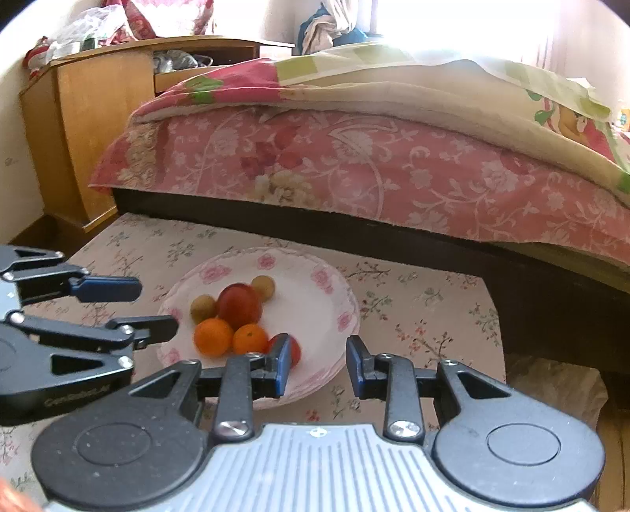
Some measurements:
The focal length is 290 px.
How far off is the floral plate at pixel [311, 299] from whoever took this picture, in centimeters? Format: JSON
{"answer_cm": 28.7}
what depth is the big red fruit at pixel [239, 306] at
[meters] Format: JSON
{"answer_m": 0.245}
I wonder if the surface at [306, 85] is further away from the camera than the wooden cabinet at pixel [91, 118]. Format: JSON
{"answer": false}
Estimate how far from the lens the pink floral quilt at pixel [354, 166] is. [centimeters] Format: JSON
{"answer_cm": 30.3}
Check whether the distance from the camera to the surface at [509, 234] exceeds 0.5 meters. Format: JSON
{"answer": false}
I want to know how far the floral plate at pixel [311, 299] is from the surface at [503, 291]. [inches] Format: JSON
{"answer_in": 9.3}
